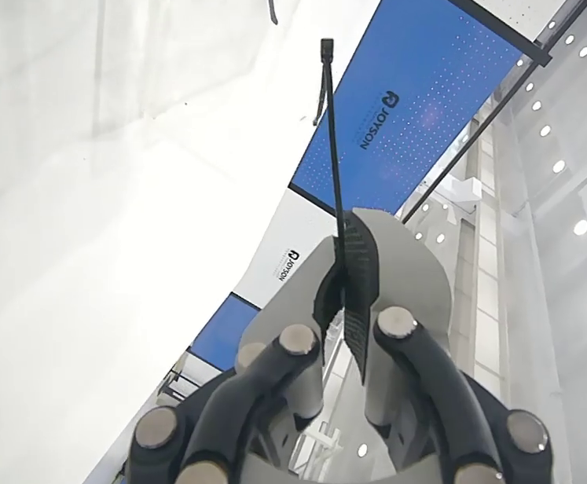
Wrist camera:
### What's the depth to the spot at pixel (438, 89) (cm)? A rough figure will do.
about 184 centimeters

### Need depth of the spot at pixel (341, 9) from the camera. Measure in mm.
about 318 millimeters

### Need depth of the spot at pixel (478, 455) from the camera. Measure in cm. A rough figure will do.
about 6 centimeters

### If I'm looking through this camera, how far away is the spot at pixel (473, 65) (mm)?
about 1696 millimeters

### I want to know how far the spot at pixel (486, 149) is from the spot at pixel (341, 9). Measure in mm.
about 5980 millimeters

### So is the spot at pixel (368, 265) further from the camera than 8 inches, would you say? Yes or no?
no

